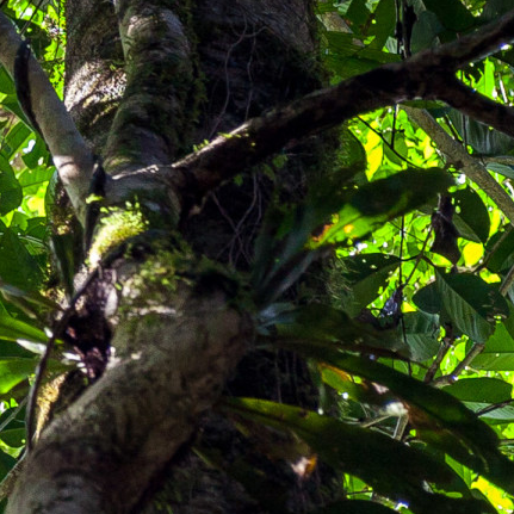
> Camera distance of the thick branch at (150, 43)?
~1.64 m.
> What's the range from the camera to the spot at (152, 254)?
~1.32 m.
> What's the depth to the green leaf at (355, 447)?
~1.39 m.
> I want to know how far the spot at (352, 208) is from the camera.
~1.49 m.
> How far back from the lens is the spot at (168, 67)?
~1.62 m.
